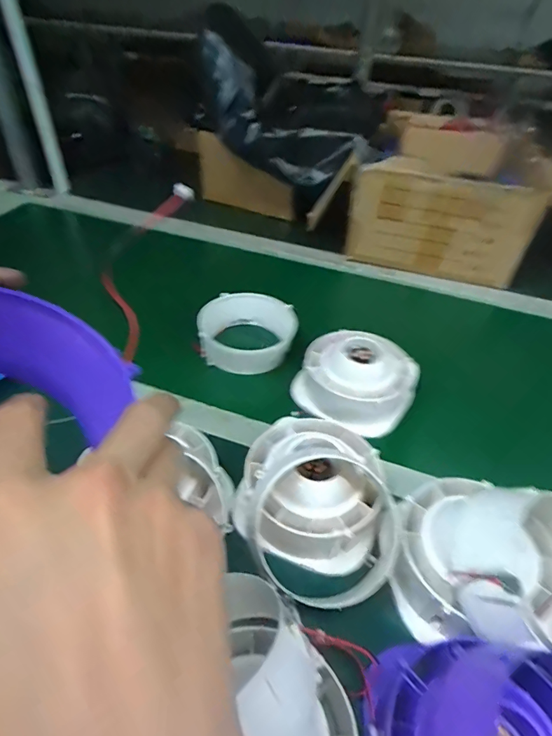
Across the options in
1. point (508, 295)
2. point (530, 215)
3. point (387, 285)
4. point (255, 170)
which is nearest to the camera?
point (530, 215)

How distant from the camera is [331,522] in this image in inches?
14.92

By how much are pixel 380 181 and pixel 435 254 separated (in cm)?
16.9

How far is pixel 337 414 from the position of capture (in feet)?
1.804

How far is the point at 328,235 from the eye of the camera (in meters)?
0.832

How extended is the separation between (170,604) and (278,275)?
712mm

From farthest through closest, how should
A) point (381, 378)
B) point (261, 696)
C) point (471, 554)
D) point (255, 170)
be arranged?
point (255, 170)
point (381, 378)
point (471, 554)
point (261, 696)

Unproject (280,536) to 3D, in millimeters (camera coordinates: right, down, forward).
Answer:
(4, 158, 407)

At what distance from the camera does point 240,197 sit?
3.353ft

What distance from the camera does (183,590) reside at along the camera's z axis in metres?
0.119

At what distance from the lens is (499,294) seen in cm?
74.0

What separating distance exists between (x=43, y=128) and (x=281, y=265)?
0.596m

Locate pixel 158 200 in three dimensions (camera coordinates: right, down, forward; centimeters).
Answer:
(-39.1, -55.5, 144.4)

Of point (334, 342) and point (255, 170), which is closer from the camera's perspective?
point (334, 342)

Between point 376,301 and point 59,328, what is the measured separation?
2.277ft

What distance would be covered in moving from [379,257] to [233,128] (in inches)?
13.75

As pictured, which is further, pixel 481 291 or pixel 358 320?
pixel 358 320

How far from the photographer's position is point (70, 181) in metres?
1.180

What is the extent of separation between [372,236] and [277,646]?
66.6 cm

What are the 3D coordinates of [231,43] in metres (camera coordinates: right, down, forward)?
(-0.091, -0.669, 0.898)

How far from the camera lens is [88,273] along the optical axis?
103.2 cm

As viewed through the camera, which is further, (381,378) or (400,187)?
(400,187)

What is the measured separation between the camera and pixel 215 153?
2.899 ft
